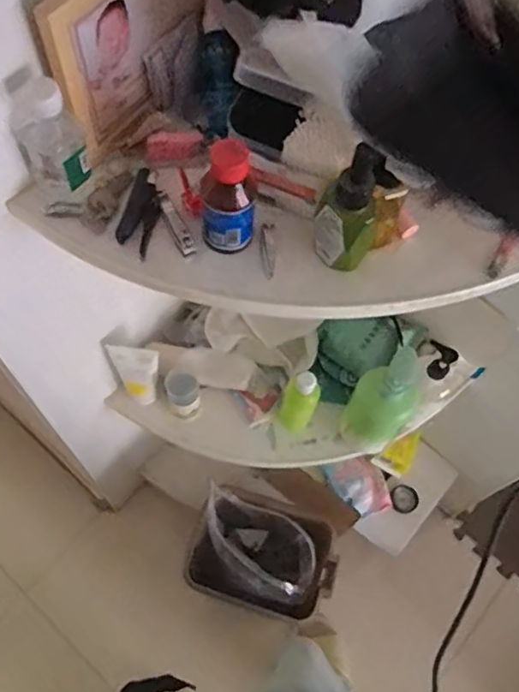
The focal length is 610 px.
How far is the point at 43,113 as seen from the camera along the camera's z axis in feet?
1.53

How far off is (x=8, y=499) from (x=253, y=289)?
1.22 meters

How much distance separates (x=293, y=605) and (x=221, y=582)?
13.7cm

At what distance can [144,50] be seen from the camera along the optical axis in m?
0.54

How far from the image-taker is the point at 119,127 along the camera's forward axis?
0.56m

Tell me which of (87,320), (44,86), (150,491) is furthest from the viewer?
(150,491)

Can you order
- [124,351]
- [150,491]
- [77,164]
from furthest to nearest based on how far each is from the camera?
[150,491], [124,351], [77,164]

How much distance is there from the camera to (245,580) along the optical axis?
3.580ft

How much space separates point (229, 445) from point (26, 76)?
62.7 cm

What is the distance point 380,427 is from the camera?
33.42 inches

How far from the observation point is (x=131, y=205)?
53.4cm

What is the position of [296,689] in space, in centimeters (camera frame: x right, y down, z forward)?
(4.2, 38.1, 65.3)

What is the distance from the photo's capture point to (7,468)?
150.3 centimetres

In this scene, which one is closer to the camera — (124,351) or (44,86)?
(44,86)

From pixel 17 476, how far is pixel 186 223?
1.19m

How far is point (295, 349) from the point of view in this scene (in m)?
0.99

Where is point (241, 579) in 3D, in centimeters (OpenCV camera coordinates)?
(-3.3, 43.0, 109.1)

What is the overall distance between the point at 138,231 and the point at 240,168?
0.401 feet

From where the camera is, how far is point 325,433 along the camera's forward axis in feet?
3.15

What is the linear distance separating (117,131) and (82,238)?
0.360 feet

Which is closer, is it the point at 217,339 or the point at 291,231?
the point at 291,231

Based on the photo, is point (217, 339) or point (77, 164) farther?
point (217, 339)

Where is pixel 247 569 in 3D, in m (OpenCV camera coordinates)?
(-0.021, 0.415, 1.097)
